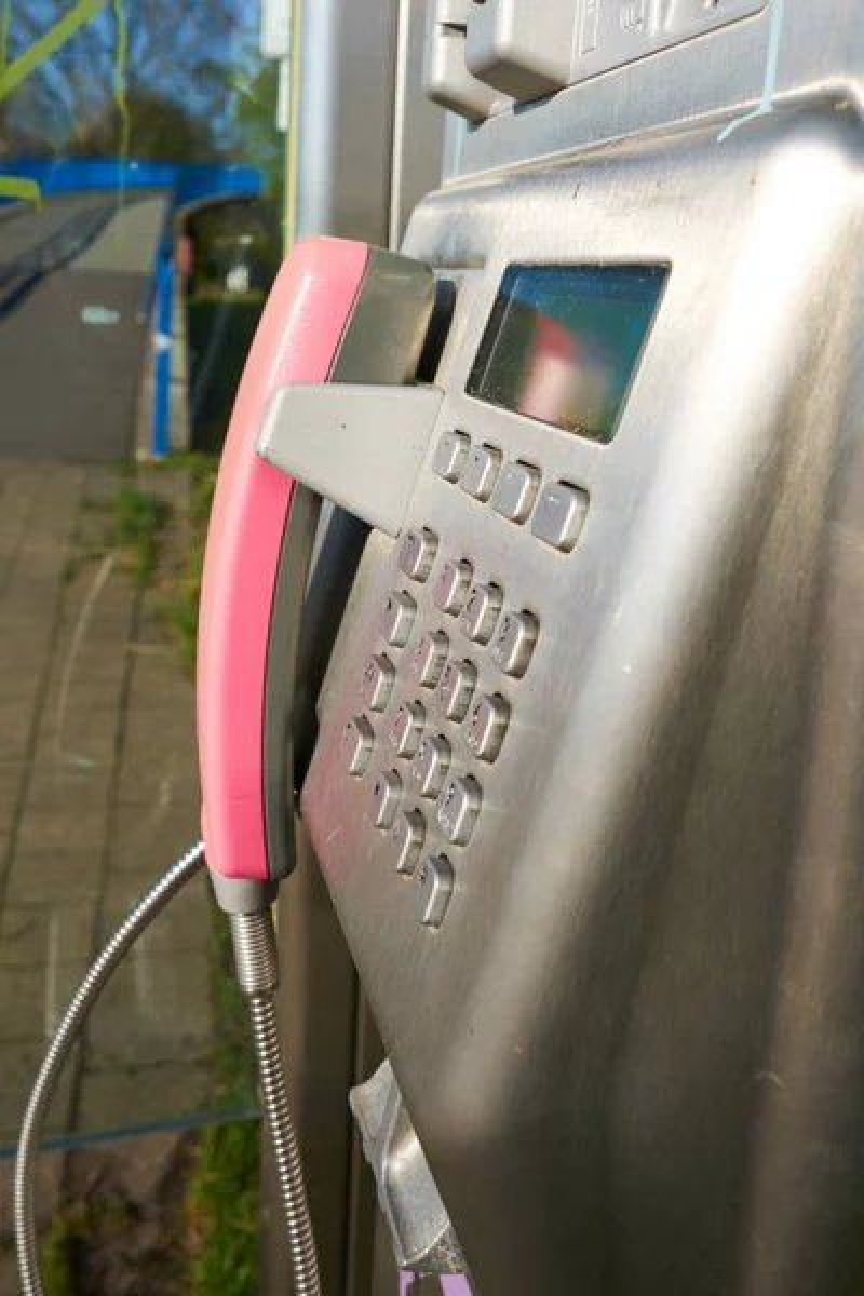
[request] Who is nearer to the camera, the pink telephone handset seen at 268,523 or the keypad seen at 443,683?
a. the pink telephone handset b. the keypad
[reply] b. the keypad
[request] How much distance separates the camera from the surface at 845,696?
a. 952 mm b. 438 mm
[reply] b. 438 mm
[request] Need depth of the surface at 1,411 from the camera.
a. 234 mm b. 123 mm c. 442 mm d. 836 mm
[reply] d. 836 mm
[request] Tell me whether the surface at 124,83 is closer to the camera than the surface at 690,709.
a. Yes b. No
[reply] b. No
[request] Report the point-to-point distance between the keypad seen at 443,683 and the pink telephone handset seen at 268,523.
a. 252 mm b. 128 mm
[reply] b. 128 mm
